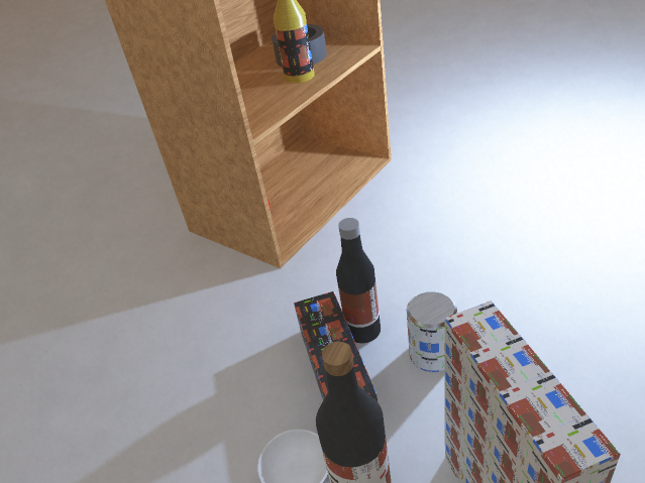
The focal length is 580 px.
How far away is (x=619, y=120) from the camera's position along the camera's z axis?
4.525 feet

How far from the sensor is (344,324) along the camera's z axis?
91.0 cm

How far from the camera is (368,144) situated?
4.535 ft

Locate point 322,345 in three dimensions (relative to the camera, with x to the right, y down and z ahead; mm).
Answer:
(0, 158, 883)

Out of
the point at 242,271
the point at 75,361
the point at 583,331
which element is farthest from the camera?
the point at 242,271

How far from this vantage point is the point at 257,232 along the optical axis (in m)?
1.109

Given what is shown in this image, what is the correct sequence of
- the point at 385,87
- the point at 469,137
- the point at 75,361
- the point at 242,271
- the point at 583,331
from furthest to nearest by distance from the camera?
the point at 469,137 > the point at 385,87 > the point at 242,271 > the point at 75,361 > the point at 583,331

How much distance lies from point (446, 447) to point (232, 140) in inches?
22.98

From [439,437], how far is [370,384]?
0.403ft

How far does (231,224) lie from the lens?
1149 millimetres

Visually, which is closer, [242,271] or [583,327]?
[583,327]

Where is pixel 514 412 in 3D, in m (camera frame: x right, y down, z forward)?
(0.171, 0.153, 0.520)

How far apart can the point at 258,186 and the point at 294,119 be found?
0.491m

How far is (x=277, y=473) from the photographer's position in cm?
80.8

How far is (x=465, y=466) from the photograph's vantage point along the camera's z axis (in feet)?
2.346

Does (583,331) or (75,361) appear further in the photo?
(75,361)

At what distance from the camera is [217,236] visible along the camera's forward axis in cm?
121.3

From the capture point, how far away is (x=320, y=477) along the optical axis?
78.9 centimetres

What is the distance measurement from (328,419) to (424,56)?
56.61 inches

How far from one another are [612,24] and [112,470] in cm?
182.6

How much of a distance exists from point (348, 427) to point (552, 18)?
1.732 m

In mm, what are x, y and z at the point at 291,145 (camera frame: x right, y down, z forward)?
(-80, -244, 1480)

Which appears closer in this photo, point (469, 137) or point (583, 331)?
point (583, 331)
